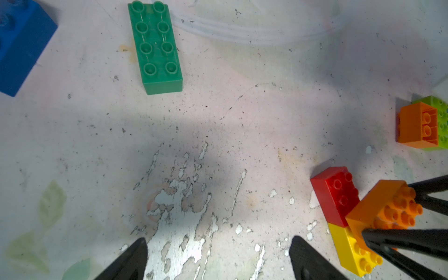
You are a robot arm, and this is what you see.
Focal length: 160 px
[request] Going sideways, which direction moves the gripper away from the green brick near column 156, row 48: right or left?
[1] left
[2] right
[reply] 2
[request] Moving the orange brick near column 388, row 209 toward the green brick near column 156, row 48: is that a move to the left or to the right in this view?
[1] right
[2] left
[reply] 2
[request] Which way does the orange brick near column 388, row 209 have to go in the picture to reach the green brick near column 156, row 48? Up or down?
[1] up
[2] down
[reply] 1
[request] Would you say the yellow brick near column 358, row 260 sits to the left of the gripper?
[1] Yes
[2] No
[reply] 2
